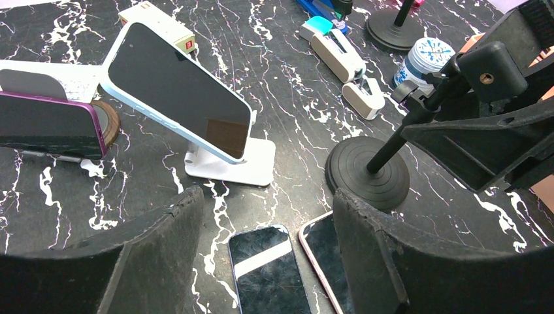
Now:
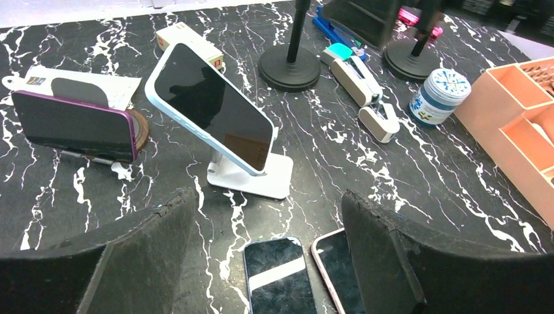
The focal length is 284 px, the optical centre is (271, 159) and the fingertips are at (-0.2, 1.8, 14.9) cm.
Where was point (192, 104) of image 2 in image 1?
[157, 92]
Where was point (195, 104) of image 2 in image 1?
[160, 92]
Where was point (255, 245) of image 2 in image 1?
[240, 236]
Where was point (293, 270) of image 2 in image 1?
[278, 254]
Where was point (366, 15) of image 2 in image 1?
out of view
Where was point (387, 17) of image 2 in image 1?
out of view
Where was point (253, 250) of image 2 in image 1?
[238, 242]
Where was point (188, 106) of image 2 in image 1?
[152, 94]
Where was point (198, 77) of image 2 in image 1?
[161, 61]
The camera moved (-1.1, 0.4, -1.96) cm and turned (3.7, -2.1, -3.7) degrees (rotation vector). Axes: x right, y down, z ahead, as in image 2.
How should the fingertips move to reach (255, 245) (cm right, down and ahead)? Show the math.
In image 1: (240, 236)
Lens distortion: small
Corrected for the turn = (240, 236) rotated by (-3.7, 2.1, 3.7) degrees = (244, 254)
Disparity in x = 244 - 255 = -11 px
Pixels from centre = 244 - 271 = -27 px
Depth = (focal length * move right - pixels from centre * move ahead) / disparity = (284 * (-1.1) - (-27) * (-1.96)) / (-11) = (-312.4 - 52.92) / (-11) = -365.32 / (-11) = 33.2 cm
Right of the camera = (x - centre x) * depth / focal length = (255 - 271) * 33.2 / 284 = -1.9 cm
Down from the camera = (y - centre y) * depth / focal length = (245 - 159) * 33.2 / 284 = 10.1 cm
Offset = (right, down, depth) - fingertips = (-1.9, 10.1, 33.2) - (-0.2, 1.8, 14.9) = (-1.7, 8.3, 18.3) cm
Would the fingertips close on that exact spot? no
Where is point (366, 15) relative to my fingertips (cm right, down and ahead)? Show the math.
In image 1: out of view, so can't triangulate
Depth by eye ~ 24.7 cm
Right of the camera ~ 8.3 cm
Down from the camera ~ -12.7 cm
Offset = (right, down, depth) - fingertips = (8.3, -12.7, 24.7) - (-0.2, 1.8, 14.9) = (8.5, -14.5, 9.8) cm
Would the fingertips close on that exact spot? no
